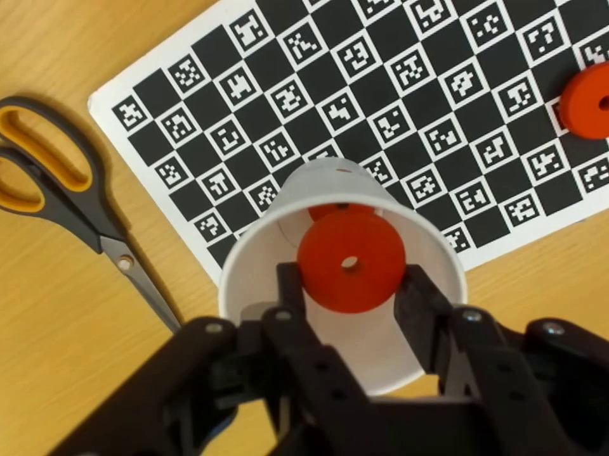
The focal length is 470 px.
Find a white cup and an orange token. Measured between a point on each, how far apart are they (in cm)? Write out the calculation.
White cup: pixel (254, 290), depth ~ 20.1 cm
Orange token: pixel (603, 102), depth ~ 23.0 cm
Gap across the image ~ 19.3 cm
Depth gap = 23.0 - 20.1 = 2.9 cm
Distance = sqrt(gap across the image**2 + depth gap**2) = sqrt(19.3**2 + 2.9**2) = 19.5 cm
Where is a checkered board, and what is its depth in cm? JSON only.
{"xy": [408, 86], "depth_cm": 24.0}
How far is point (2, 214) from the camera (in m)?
0.302
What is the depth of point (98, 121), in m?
0.262
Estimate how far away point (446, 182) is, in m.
0.258
